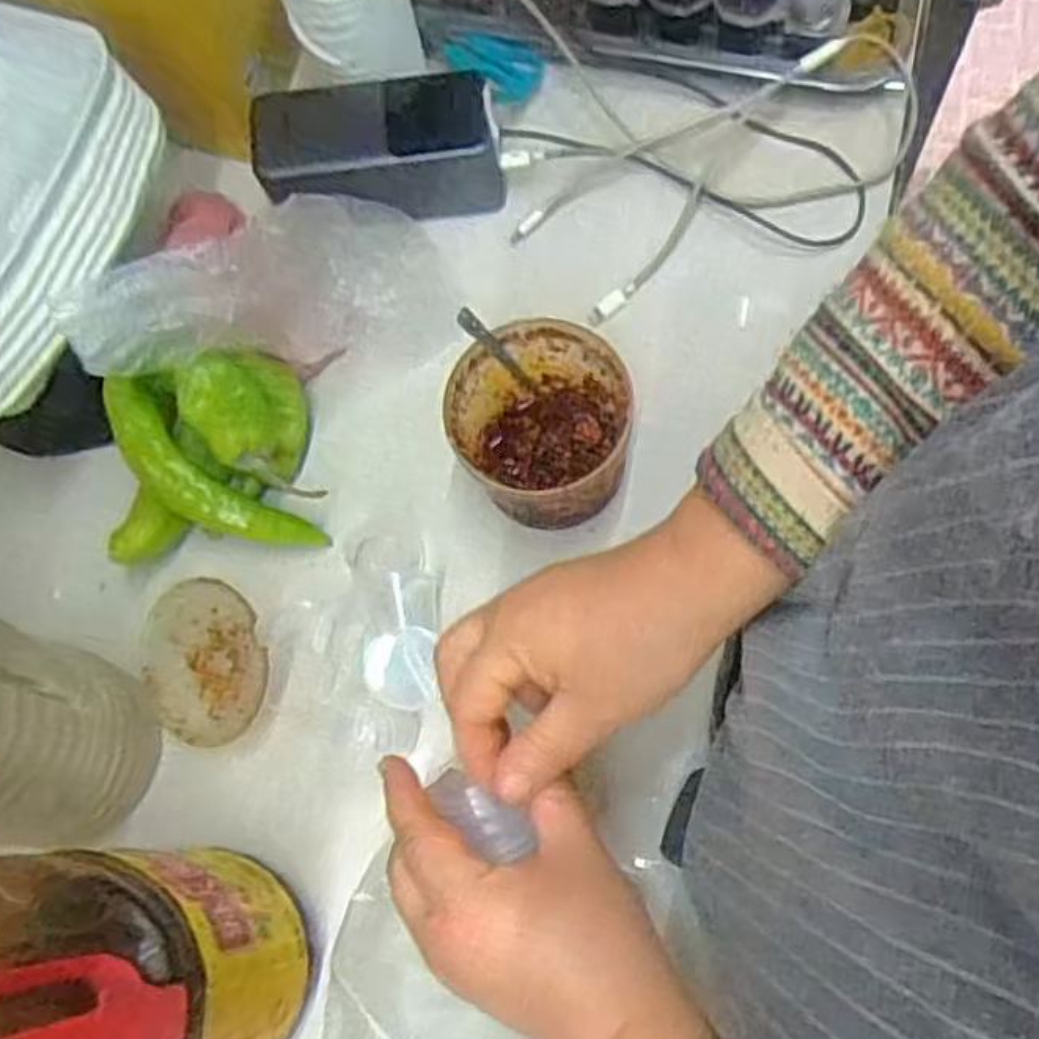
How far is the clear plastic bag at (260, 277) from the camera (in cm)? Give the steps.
Opposite edges: (58, 307), (454, 287)
True size: about 19.8 cm
Size in the image = sqrt((454 - 58)^2 + (307 - 287)^2) = 397 px
Focal length: about 910 px
Depth = focal length * true size / size in the image = 910 * 19.8 / 397 = 45.4 cm
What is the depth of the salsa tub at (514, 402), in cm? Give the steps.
Opposite edges: (537, 318), (538, 530)
True size: about 10.8 cm
Size in the image = sqrt((538 - 537)^2 + (530 - 318)^2) = 212 px
Depth = focal length * true size / size in the image = 910 * 10.8 / 212 = 46.4 cm
